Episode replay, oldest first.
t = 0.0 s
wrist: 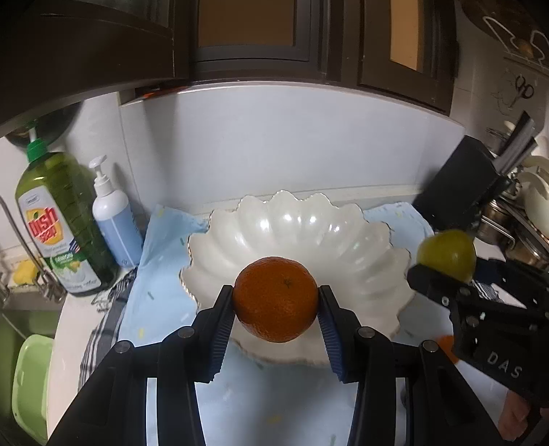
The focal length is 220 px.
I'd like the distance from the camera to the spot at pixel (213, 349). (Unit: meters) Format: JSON {"estimate_m": 0.067}
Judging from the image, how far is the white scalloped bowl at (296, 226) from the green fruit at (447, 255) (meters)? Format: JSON {"estimate_m": 0.268}
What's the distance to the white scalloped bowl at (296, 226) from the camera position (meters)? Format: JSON {"estimate_m": 0.365}
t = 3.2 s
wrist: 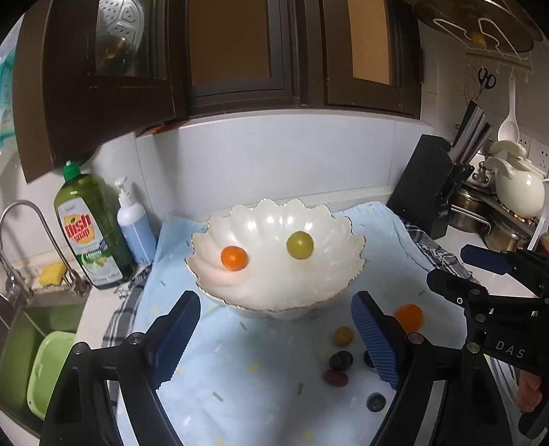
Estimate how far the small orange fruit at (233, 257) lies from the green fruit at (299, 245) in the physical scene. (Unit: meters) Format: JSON {"estimate_m": 0.111}
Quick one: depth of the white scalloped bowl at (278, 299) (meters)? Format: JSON {"estimate_m": 0.319}
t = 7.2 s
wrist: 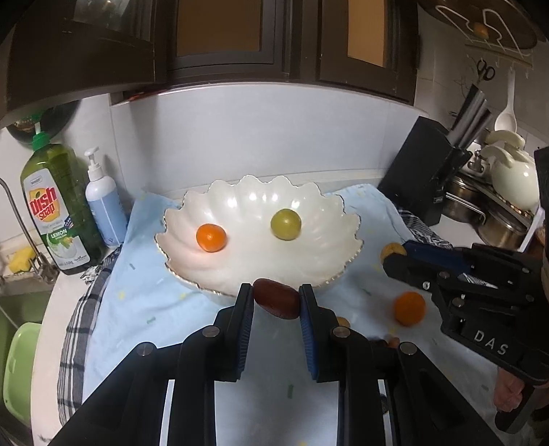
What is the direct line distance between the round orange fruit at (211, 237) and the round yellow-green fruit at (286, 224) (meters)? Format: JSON {"estimate_m": 0.112}
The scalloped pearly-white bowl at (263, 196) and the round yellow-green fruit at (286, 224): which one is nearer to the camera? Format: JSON {"estimate": "round yellow-green fruit"}
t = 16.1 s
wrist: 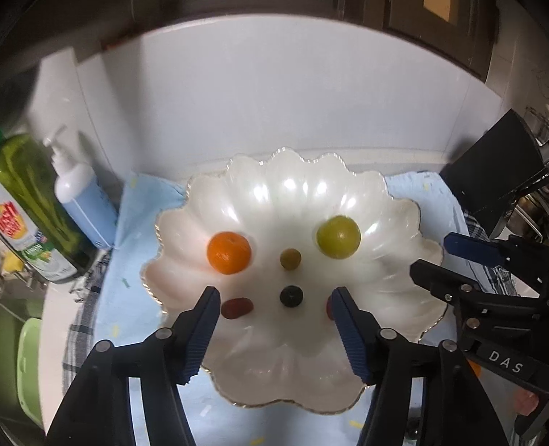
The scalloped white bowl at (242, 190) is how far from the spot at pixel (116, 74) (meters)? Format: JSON {"estimate_m": 0.215}
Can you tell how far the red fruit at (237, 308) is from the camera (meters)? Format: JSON {"estimate_m": 0.194}
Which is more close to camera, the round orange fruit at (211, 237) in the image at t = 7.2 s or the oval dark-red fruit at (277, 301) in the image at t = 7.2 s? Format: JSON {"estimate": "oval dark-red fruit"}
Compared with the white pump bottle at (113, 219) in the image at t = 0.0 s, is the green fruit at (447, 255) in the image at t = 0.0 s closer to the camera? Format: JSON {"estimate": true}
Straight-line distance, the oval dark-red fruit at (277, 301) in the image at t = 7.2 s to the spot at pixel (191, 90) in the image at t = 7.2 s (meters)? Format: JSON {"estimate_m": 0.355}
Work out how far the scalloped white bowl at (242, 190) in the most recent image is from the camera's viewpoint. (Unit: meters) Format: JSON {"estimate_m": 0.271}
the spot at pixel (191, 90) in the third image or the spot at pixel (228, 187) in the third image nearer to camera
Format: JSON {"estimate": "spot at pixel (191, 90) in the third image"}
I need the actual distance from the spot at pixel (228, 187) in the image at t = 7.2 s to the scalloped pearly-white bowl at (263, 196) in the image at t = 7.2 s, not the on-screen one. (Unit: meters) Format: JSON {"estimate_m": 0.068}
